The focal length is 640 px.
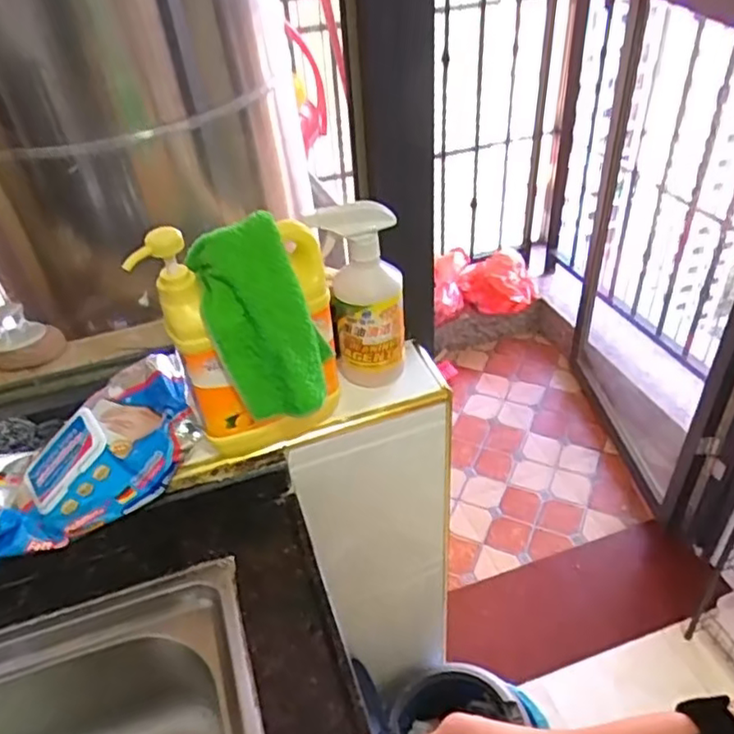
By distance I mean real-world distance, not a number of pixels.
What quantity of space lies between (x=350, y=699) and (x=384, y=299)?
38.2 centimetres

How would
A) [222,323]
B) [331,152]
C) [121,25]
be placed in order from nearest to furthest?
[222,323]
[121,25]
[331,152]

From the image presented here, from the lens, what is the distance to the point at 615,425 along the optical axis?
1975 mm

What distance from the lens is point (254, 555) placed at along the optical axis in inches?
25.23

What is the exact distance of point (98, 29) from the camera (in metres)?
0.787

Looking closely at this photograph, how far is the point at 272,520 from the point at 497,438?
1369 millimetres

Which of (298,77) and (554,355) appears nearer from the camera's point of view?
(298,77)

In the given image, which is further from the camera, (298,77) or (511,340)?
(511,340)

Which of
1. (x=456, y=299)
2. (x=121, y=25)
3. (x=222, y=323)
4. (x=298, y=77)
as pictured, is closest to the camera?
(x=222, y=323)

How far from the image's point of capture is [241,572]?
62.9cm

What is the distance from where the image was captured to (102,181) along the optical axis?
2.806 feet

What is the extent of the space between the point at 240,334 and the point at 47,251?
0.489m

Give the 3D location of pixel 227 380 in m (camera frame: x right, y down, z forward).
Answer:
(-0.127, 0.012, 0.581)

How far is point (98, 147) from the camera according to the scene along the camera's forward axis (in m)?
0.806

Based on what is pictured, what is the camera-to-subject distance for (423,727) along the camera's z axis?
3.520 ft

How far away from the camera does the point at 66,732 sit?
26.20 inches

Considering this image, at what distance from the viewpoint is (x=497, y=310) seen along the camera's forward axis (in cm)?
232.6

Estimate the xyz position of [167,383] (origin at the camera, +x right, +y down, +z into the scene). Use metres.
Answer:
(-0.206, 0.017, 0.657)

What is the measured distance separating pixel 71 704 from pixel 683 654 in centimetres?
123.2

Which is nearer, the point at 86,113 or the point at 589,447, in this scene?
the point at 86,113

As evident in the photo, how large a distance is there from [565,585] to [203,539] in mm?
1132

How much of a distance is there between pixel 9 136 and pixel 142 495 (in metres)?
0.508

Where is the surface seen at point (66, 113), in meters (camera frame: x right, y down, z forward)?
(-0.376, -0.317, 0.801)
